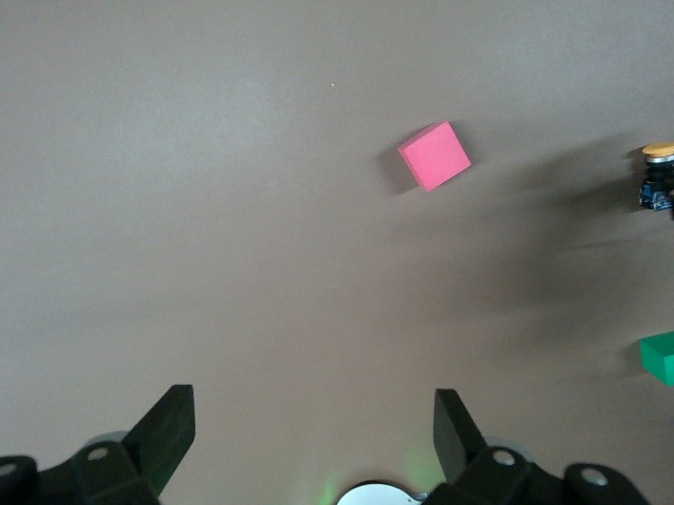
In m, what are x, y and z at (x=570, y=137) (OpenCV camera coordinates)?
(0.297, -0.155, 0.523)

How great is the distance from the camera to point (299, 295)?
1.969 feet

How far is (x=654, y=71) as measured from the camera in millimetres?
497

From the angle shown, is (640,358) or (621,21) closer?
(621,21)

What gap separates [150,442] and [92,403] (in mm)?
684

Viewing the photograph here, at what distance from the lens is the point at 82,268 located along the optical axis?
0.598 meters

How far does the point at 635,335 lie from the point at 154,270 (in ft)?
2.358

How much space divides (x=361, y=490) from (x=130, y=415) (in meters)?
0.409

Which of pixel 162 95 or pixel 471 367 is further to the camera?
pixel 471 367

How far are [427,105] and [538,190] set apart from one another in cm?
18.9

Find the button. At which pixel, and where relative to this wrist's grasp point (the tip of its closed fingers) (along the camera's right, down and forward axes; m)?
(657, 152), offset (0.400, -0.191, 0.332)

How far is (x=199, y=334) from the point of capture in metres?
0.625

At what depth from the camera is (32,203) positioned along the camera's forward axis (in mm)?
570

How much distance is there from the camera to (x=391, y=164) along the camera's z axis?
1.771ft

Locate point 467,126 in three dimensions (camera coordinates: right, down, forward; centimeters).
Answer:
(16.3, -16.8, 52.3)

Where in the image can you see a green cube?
(661, 355)

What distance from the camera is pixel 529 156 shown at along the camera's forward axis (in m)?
0.531

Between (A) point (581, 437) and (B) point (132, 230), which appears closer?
(B) point (132, 230)

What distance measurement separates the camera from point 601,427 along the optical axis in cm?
65.2
